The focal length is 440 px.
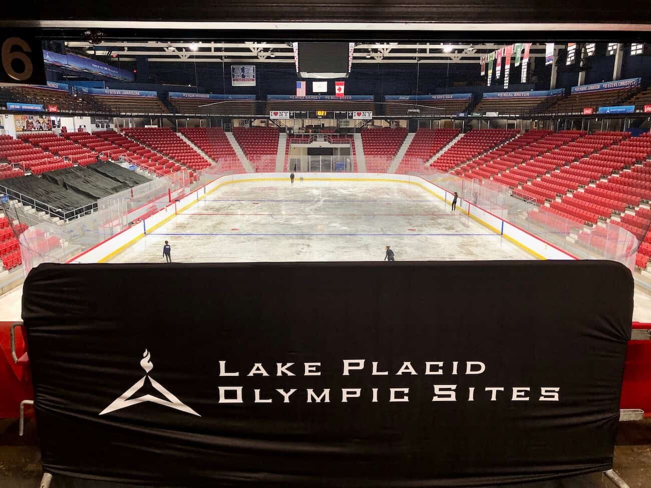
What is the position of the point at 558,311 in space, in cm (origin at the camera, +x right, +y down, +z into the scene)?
(123, 36, 232)

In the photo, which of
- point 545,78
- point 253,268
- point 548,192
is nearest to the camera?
point 253,268

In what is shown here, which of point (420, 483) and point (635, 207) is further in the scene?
point (635, 207)

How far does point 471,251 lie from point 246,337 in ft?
32.3

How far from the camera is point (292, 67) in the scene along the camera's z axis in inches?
1346

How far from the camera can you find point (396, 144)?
3284cm

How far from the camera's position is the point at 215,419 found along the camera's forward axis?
7.97 ft

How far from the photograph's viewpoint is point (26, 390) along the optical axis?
2.85 m

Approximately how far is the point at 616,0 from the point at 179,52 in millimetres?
29673

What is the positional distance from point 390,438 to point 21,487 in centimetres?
218

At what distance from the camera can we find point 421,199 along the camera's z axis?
19.7m

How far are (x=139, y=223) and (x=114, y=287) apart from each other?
1064 cm

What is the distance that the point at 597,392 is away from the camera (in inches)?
96.1

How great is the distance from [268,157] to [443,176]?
10.2 m

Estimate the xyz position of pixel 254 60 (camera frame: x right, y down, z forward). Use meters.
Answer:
(-5.11, -13.16, 31.30)

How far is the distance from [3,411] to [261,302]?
2118 mm

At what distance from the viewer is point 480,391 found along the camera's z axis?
2.43m

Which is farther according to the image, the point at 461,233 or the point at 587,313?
the point at 461,233

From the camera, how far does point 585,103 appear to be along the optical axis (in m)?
24.1

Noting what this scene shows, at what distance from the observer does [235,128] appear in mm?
34281

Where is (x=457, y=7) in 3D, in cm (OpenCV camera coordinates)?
(81, -145, 267)

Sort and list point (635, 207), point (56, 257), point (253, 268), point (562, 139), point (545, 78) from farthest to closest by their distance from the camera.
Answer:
point (545, 78), point (562, 139), point (635, 207), point (56, 257), point (253, 268)

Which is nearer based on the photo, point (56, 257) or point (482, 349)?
point (482, 349)
